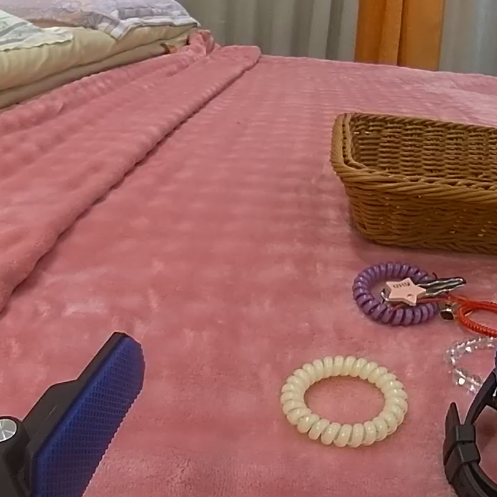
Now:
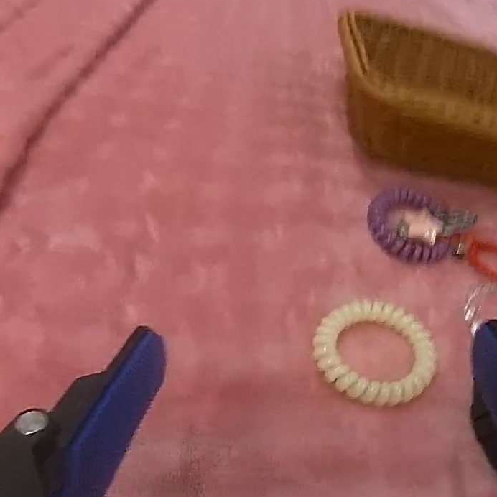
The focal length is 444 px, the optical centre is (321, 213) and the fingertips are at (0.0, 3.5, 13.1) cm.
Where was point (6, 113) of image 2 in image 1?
[42, 214]
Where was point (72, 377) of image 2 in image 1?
[47, 387]
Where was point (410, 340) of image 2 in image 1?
[382, 390]
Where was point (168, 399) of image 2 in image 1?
[143, 433]
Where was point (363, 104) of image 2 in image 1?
[351, 191]
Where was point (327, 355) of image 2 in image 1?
[291, 400]
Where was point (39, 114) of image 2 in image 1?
[70, 215]
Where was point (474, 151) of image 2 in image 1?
[464, 219]
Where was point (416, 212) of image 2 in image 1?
[400, 281]
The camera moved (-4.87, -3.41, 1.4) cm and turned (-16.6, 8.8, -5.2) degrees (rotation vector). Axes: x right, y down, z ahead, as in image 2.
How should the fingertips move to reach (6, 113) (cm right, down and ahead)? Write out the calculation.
Same point in image 1: (42, 214)
Lens distortion: too large to triangulate
Estimated depth ≈ 22.4 cm
Right of the camera ≈ -20.0 cm
Down from the camera ≈ -6.3 cm
Offset = (right, down, depth) - fingertips = (-20.0, -6.3, 22.4) - (0.0, 3.5, 13.1) = (-20.0, -9.8, 9.3) cm
Is that point where the fingertips would close? no
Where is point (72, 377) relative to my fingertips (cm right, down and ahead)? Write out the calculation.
Same point in image 1: (47, 387)
Lens distortion: too large to triangulate
Estimated depth ≈ 14.1 cm
Right of the camera ≈ -9.5 cm
Down from the camera ≈ 6.2 cm
Offset = (right, down, depth) - fingertips = (-9.5, 6.2, 14.1) - (0.0, 3.5, 13.1) = (-9.5, 2.7, 1.0) cm
Is that point where the fingertips would close? no
